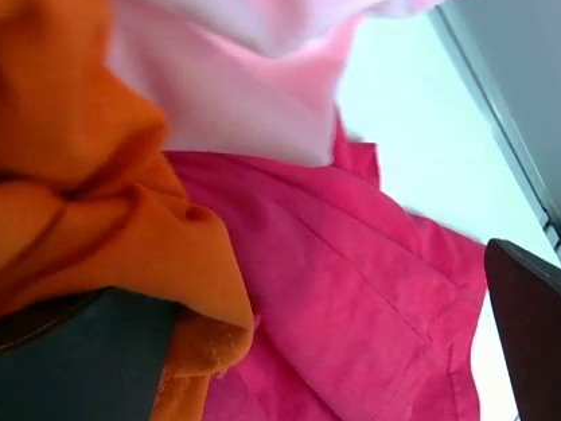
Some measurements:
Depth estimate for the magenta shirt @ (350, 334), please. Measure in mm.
223 millimetres.
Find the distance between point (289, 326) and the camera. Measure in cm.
19.7 centimetres.
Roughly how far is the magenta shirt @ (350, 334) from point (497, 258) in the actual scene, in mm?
98 millimetres.
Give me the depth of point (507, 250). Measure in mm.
131 millimetres.
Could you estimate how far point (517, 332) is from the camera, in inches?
4.8 inches.
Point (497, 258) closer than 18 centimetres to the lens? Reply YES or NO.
YES.
